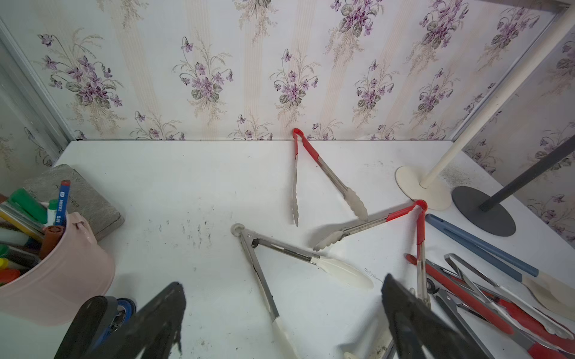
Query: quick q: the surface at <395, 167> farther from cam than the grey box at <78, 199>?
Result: yes
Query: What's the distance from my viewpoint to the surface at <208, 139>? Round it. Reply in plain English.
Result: Estimated at 54 cm.
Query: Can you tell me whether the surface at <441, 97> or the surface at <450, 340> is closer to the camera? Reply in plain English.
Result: The closer one is the surface at <450, 340>.
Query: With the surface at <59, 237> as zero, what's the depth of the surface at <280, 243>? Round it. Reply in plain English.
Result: 14 cm farther.
